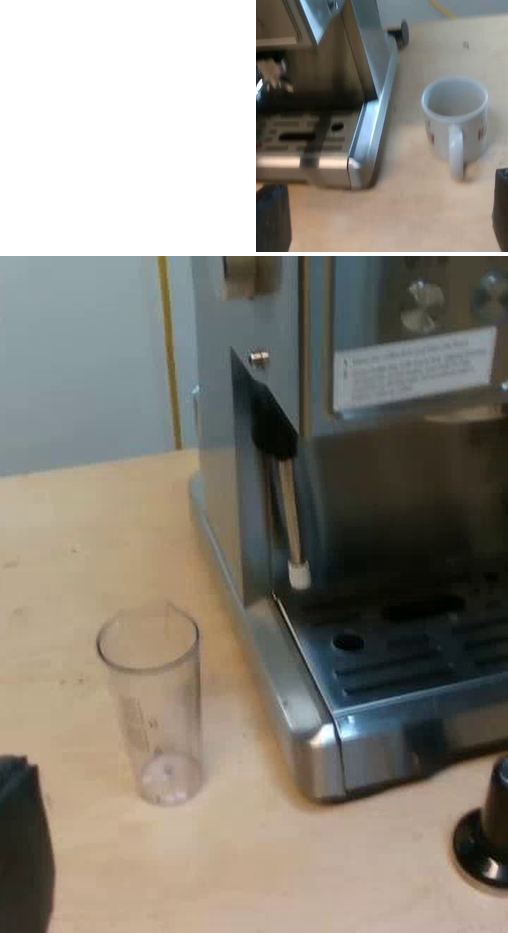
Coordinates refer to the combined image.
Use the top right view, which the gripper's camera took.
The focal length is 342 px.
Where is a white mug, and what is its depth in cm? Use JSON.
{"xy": [454, 120], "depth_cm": 40.3}
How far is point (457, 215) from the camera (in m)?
0.419
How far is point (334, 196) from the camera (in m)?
0.471
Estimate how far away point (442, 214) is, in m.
0.423
